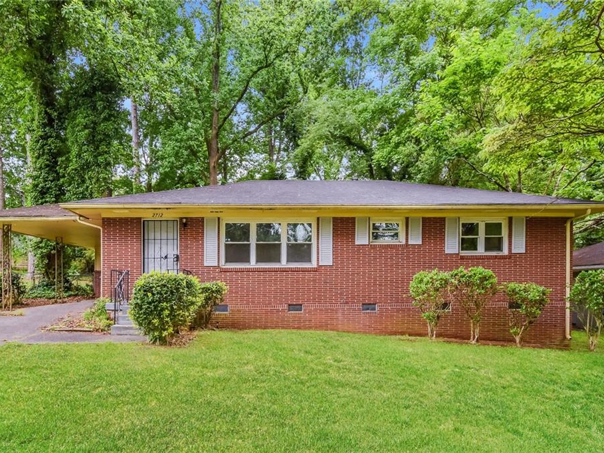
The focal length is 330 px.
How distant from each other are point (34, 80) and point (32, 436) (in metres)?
15.9

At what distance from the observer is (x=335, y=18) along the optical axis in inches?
734

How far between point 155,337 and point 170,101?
492 inches

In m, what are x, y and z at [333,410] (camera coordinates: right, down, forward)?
(0.37, 2.21, 3.95)

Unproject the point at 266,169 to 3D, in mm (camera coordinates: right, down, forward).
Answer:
(-2354, -3688, 21111)

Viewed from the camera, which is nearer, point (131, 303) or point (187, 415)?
point (187, 415)

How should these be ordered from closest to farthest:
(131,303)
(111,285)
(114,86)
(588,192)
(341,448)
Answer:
(341,448) < (131,303) < (111,285) < (588,192) < (114,86)

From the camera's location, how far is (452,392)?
463 centimetres

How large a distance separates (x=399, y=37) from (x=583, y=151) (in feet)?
36.0

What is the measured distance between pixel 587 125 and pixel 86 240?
17350mm

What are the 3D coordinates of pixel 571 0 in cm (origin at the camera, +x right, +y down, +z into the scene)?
(463, -388, 581)

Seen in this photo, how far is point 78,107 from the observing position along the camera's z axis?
14184 mm

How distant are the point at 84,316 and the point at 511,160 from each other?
12.0 metres

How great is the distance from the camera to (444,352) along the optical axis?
20.9 ft

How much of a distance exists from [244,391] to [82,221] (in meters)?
7.01

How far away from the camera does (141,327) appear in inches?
233

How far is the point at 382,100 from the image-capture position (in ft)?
53.4

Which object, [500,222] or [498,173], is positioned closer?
[500,222]

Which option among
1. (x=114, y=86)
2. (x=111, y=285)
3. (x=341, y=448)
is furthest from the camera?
(x=114, y=86)

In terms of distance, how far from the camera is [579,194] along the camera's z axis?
12.2 meters

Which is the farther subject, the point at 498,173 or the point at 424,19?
the point at 424,19

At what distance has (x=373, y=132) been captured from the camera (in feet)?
58.3

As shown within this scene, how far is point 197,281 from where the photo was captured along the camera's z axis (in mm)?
6698
